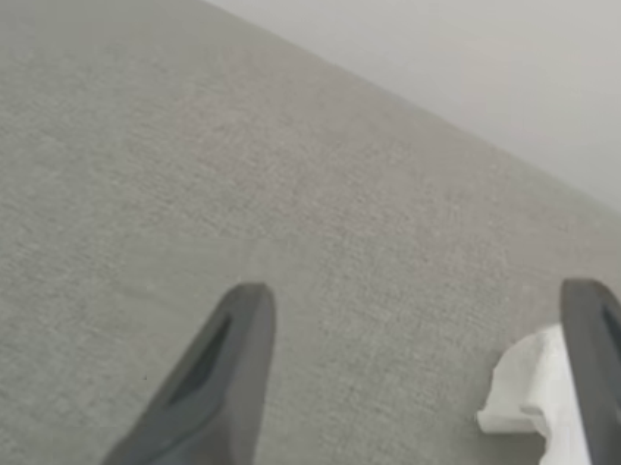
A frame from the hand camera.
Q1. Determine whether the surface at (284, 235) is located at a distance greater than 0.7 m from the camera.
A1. No

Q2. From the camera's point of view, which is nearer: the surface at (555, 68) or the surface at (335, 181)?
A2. The surface at (335, 181)

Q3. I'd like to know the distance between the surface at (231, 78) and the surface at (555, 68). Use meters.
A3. About 0.353 m

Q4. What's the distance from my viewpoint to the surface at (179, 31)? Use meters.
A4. About 0.423 m

